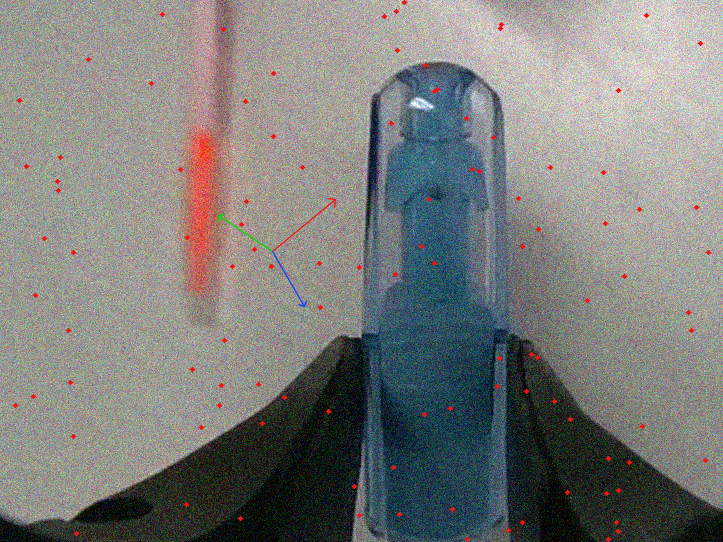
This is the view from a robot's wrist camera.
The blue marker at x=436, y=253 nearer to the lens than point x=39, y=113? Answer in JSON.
{"result": true}
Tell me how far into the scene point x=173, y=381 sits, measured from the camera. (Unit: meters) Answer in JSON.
{"result_m": 0.251}
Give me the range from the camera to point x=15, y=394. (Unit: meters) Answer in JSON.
{"result_m": 0.263}
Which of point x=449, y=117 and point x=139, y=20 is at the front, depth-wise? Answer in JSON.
{"result": "point x=449, y=117"}
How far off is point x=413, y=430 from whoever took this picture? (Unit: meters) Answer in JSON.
{"result_m": 0.135}
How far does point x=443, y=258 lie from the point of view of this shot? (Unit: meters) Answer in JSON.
{"result_m": 0.132}
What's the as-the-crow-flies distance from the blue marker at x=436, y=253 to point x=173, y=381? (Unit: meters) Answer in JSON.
{"result_m": 0.140}
